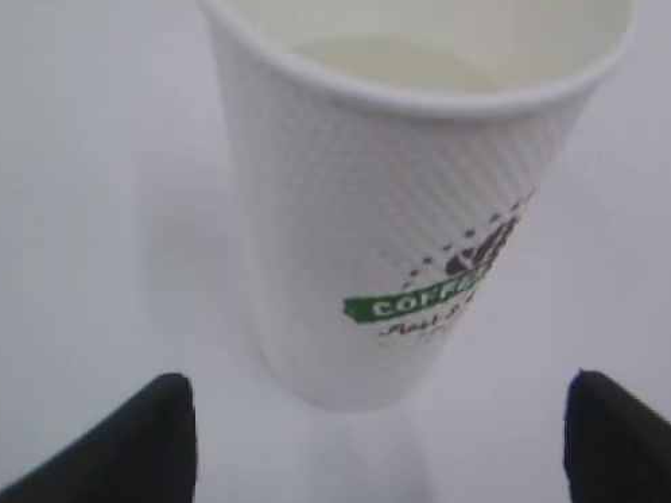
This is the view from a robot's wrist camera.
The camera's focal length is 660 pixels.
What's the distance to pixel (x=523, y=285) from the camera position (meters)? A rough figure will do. 0.23
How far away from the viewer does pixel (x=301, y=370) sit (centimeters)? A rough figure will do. 18
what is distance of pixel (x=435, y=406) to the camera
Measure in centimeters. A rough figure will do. 20
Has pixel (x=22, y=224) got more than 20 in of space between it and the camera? Nope
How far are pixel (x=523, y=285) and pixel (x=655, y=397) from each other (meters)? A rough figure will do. 0.06
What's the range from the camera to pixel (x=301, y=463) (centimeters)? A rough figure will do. 18
